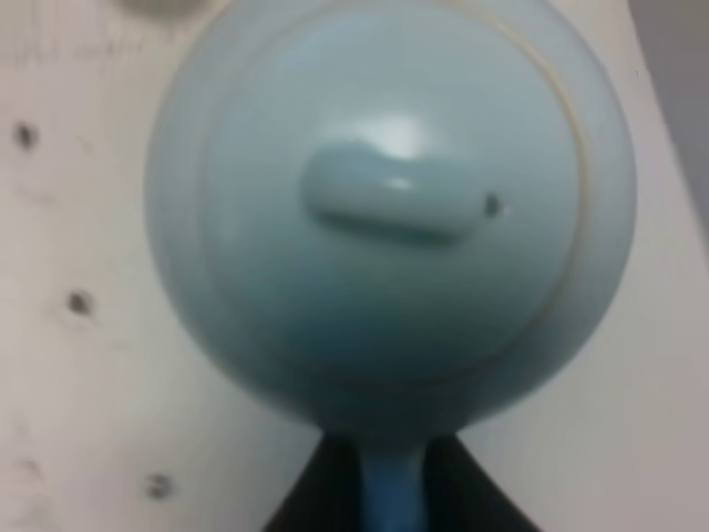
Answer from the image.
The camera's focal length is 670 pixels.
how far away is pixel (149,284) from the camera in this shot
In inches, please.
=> 11.5
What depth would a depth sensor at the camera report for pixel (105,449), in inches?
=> 11.0
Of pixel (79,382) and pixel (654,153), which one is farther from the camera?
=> pixel (654,153)
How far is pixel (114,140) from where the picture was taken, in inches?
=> 11.6
